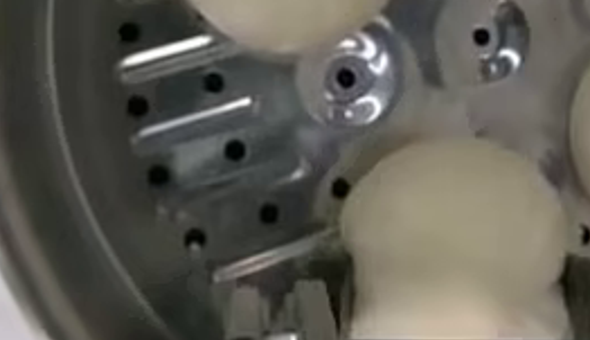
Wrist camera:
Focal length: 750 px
[INFO] the point at (307,64) range from camera: 249 mm
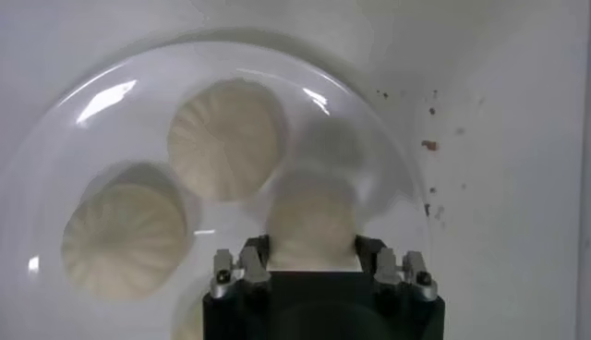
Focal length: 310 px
[INFO] the point at (209,242) range from camera: 240 mm
